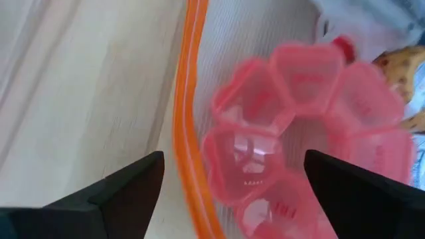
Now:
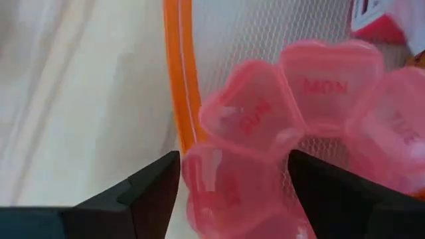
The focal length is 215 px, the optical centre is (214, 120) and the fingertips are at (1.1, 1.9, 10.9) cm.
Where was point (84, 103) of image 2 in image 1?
[70, 90]
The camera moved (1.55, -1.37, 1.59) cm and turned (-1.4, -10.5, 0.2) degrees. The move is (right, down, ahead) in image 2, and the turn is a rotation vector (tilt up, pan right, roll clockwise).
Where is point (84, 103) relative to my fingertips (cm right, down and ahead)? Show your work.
In image 1: (70, 90)
Lens distortion: small
Corrected for the turn = (70, 90) rotated by (1.4, 10.5, -0.2) degrees = (121, 88)
Shift in x = 121 - 84 = 37 px
Pixels from centre = 121 - 214 = -93 px
Depth = (focal length · move right - pixels from centre · move ahead) / shift = (215 · 1.55 - (-93) · 1.59) / 37 = (333.25 - (-147.87)) / 37 = 481.12 / 37 = 13.0 cm
Right of the camera ≈ -8.0 cm
Down from the camera ≈ -1.1 cm
From the fingertips = (right, down, depth) - fingertips = (-8.0, -1.1, 13.0) - (1.1, 1.9, 10.9) = (-9.1, -3.0, 2.1) cm
Between the fingers? no
